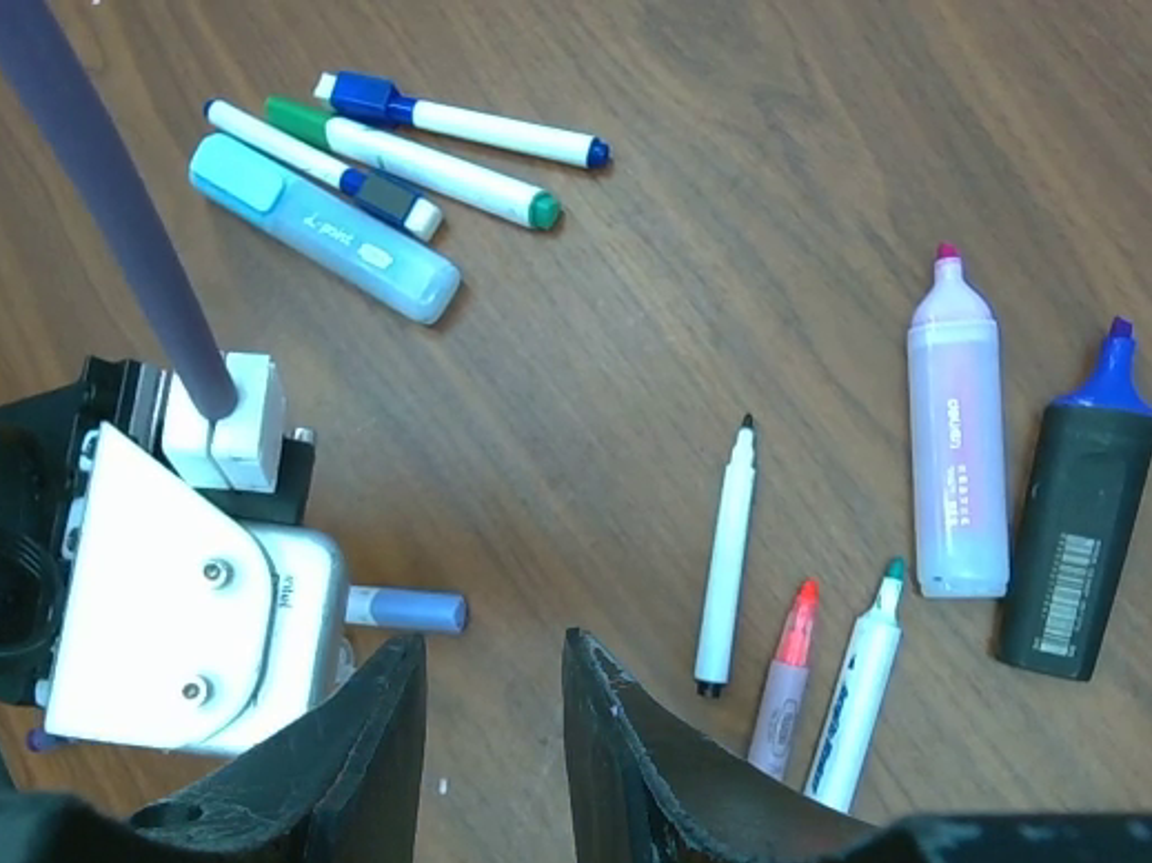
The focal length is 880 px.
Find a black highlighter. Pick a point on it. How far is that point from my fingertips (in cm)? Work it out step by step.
Where the fingertips would meet: pixel (491, 651), depth ≈ 14.9 cm
Black highlighter: pixel (1099, 427), depth ≈ 23.1 cm
Ahead = object depth − fingertip depth = 23.1 − 14.9 = 8.2 cm
Right of the fingertips ≈ 16.2 cm
Down from the fingertips ≈ -5.0 cm
Distance = √(ahead² + right² + down²) = √(8.2² + 16.2² + (-5.0)²) = 18.8 cm
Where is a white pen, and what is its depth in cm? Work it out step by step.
Location: (735, 504)
Edge pixels: (708, 696), (749, 415)
Size in pixels = √((749 − 708)² + (696 − 415)²) = 284 px
True size ≈ 8.8 cm
Depth = focal length × true size ÷ size in pixels = 880 × 8.8 ÷ 284 = 27.3 cm
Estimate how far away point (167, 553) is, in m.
0.148
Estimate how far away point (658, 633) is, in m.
0.278
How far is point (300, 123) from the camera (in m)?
0.319
